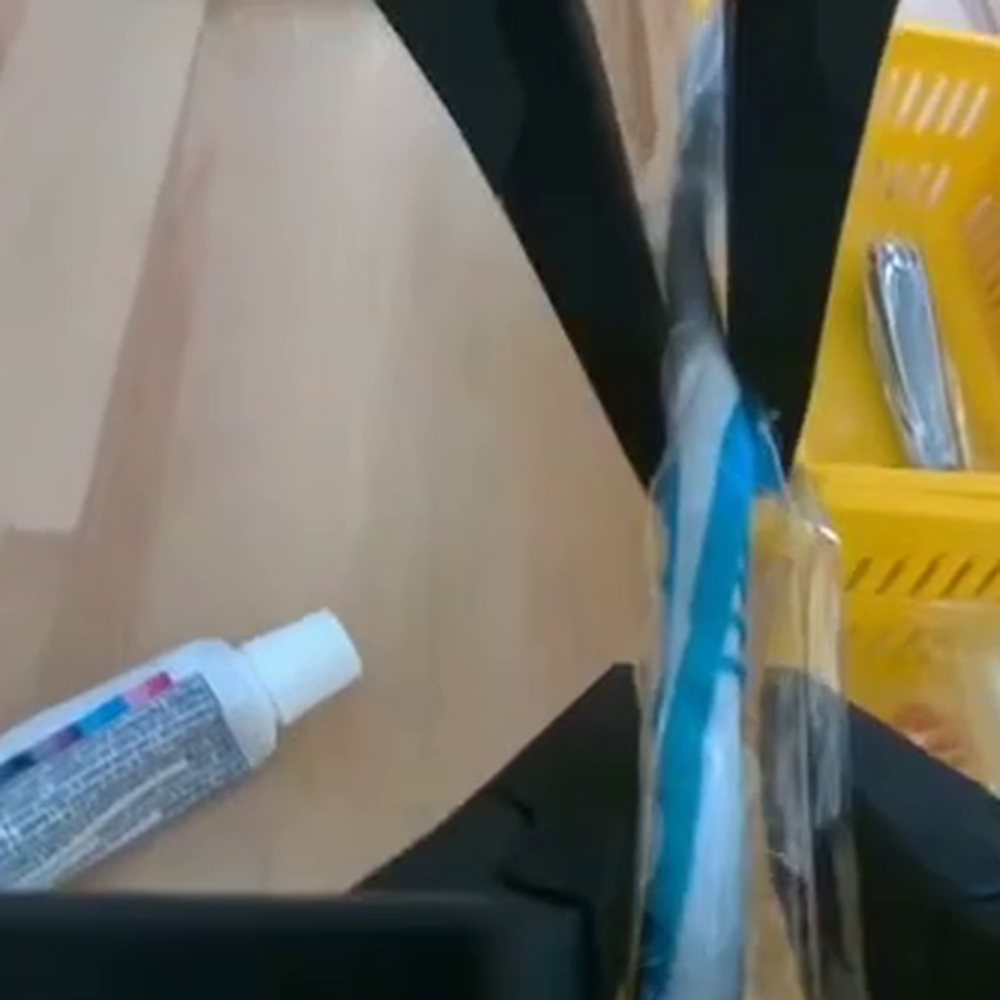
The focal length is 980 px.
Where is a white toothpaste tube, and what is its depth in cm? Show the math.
Position in the image: (130, 752)
Edges: (12, 731), (89, 864)
Apparent size = √((89 - 12)² + (864 - 731)²) = 154 px
Actual size ≈ 2.6 cm
Distance = focal length × actual size / apparent size = 980 × 2.6 / 154 = 16.5 cm
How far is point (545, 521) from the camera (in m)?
0.228
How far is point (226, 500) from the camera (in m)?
0.213
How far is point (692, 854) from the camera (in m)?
0.074
